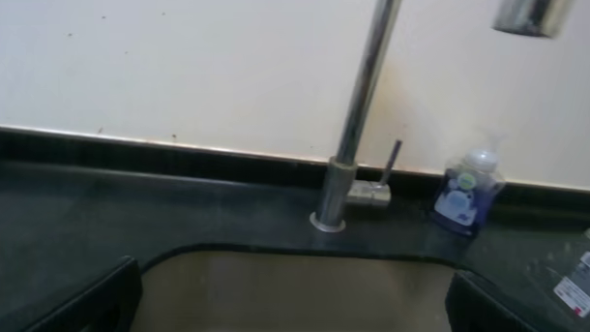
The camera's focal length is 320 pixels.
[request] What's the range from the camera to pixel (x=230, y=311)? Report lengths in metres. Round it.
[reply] ~0.39 m
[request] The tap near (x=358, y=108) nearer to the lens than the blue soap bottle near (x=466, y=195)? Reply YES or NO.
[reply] YES
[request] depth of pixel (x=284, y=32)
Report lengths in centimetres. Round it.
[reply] ~44 cm
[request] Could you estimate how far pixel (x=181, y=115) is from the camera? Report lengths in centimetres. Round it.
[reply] ~48 cm
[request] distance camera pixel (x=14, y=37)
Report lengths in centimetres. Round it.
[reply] ~41 cm
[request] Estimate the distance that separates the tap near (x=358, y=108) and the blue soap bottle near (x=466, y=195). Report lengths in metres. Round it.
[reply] ~0.22 m
